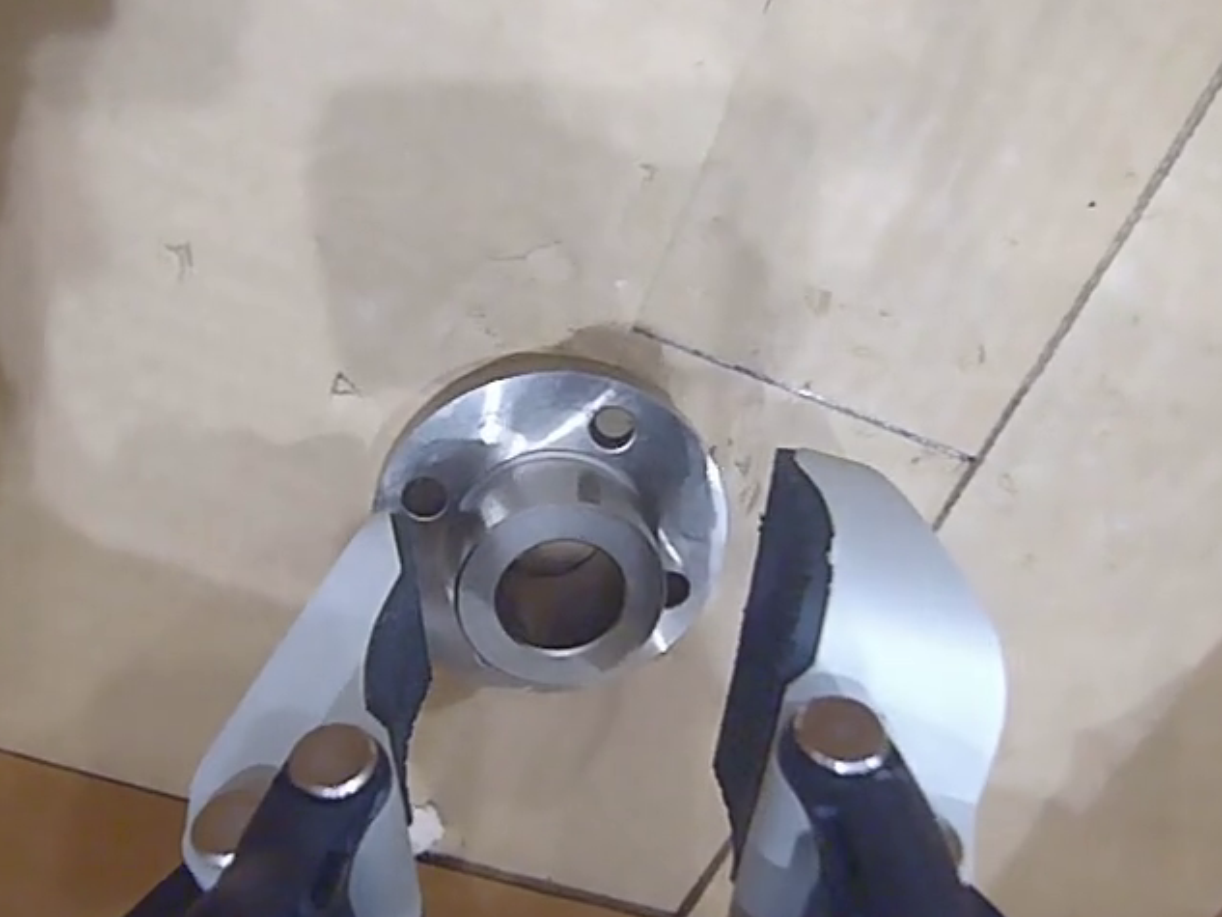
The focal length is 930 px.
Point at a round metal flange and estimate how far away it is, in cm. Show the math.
Position in the image: (558, 497)
Opposite edges: (502, 365), (613, 670)
Size in the image = sqrt((613 - 502)^2 + (670 - 365)^2) = 325 px
True size ≈ 4.9 cm
Depth = focal length * true size / size in the image = 930 * 4.9 / 325 = 14.0 cm
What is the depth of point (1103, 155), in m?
0.126
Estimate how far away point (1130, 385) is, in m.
0.141
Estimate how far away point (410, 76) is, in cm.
11.8
